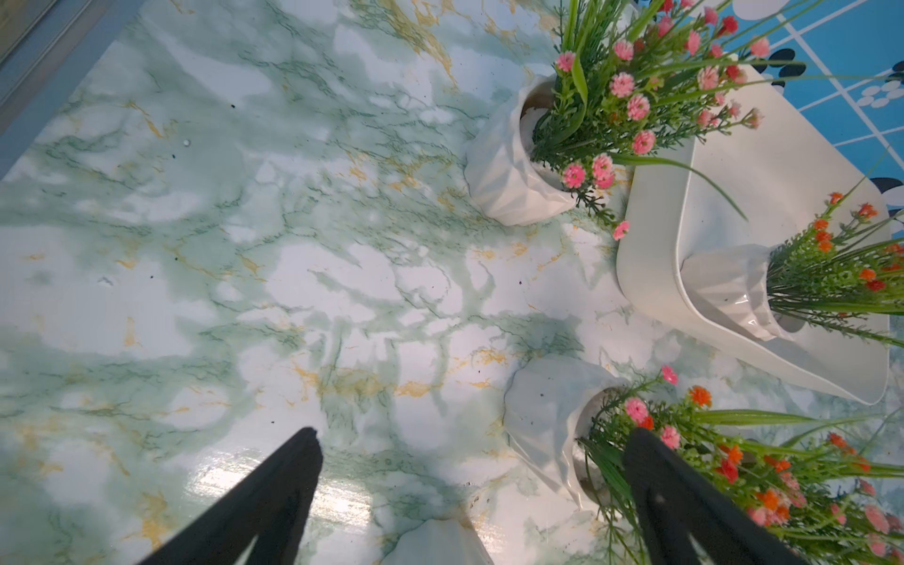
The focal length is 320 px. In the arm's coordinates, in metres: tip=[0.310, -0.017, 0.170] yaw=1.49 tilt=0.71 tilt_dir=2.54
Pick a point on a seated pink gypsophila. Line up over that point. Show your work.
Seated pink gypsophila: at (572, 175)
Where the gripper would land: (384, 363)
Gap right in the picture ≈ 0.063 m
Gap up in the picture ≈ 0.095 m
Picture right, in the arm's axes = (cos(yaw), sin(yaw)) = (cos(1.49), sin(1.49)) = (0.081, 0.997)
Picture up, in the arm's axes = (-sin(yaw), cos(yaw)) = (-0.997, 0.081)
Move = gap right * picture right + gap up * picture up = 0.063 * (0.081, 0.997) + 0.095 * (-0.997, 0.081) = (-0.090, 0.071) m
New position = tip + move = (0.310, -0.017) + (-0.090, 0.071) = (0.220, 0.054) m
Distance to move = sqrt((-0.090)^2 + 0.071^2) = 0.115 m
Already lined up (within 0.02 m)? 0.115 >= 0.02, so no
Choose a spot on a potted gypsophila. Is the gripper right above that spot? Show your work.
Potted gypsophila: at (560, 130)
Where the gripper would land: (384, 363)
Gap right in the picture ≈ 0.081 m
Gap up in the picture ≈ 0.136 m
Picture right, in the arm's axes = (cos(yaw), sin(yaw)) = (cos(1.49), sin(1.49)) = (0.081, 0.997)
Picture up, in the arm's axes = (-sin(yaw), cos(yaw)) = (-0.997, 0.081)
Move = gap right * picture right + gap up * picture up = 0.081 * (0.081, 0.997) + 0.136 * (-0.997, 0.081) = (-0.129, 0.092) m
New position = tip + move = (0.310, -0.017) + (-0.129, 0.092) = (0.181, 0.075) m
Distance to move = sqrt((-0.129)^2 + 0.092^2) = 0.158 m
Lined up (within 0.02 m)? 0.158 >= 0.02, so no
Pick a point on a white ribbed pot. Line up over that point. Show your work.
White ribbed pot: at (723, 277)
Where the gripper would land: (384, 363)
Gap right in the picture ≈ 0.301 m
Gap up in the picture ≈ 0.065 m
Picture right, in the arm's axes = (cos(yaw), sin(yaw)) = (cos(1.49), sin(1.49)) = (0.081, 0.997)
Picture up, in the arm's axes = (-sin(yaw), cos(yaw)) = (-0.997, 0.081)
Move = gap right * picture right + gap up * picture up = 0.301 * (0.081, 0.997) + 0.065 * (-0.997, 0.081) = (-0.040, 0.305) m
New position = tip + move = (0.310, -0.017) + (-0.040, 0.305) = (0.270, 0.288) m
Distance to move = sqrt((-0.040)^2 + 0.305^2) = 0.308 m
Already lined up (within 0.02 m)? 0.308 >= 0.02, so no
